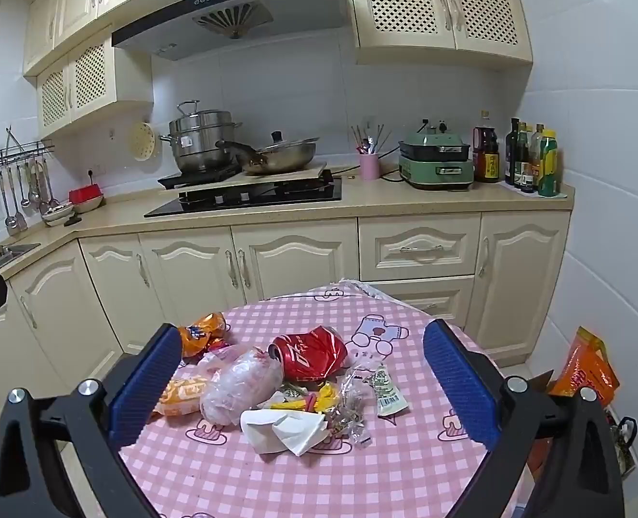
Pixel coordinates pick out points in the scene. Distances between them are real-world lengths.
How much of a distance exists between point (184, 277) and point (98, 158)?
1211mm

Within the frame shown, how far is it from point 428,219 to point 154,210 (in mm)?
1057

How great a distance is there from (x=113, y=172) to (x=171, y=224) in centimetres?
100.4

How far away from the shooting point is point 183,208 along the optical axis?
1.077m

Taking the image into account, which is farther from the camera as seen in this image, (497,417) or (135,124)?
(135,124)

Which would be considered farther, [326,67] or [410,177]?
[326,67]

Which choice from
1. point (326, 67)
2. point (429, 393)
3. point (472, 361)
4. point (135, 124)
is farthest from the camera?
point (135, 124)

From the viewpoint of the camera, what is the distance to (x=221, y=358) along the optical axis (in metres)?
0.337

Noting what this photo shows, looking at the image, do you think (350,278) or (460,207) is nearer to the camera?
(460,207)

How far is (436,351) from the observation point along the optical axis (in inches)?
4.07

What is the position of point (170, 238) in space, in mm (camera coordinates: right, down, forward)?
(-533, -70, 976)

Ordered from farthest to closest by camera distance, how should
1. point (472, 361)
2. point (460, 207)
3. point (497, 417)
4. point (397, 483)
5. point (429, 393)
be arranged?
point (460, 207) > point (429, 393) > point (397, 483) > point (472, 361) > point (497, 417)

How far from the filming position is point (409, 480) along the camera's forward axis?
0.762ft

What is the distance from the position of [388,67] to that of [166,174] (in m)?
1.292

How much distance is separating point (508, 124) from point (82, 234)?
2.067 m

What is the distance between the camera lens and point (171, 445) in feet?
0.916

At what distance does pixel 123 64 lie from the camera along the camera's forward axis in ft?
3.218

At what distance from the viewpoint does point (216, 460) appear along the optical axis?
0.268 meters

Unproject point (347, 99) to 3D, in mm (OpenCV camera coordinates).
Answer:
(139, -732, 1231)

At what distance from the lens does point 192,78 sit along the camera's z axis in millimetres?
1226

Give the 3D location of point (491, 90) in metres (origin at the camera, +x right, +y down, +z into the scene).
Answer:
(0.877, -0.817, 1.117)

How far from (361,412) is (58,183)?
82.13 inches

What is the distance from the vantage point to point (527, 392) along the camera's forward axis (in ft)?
0.210
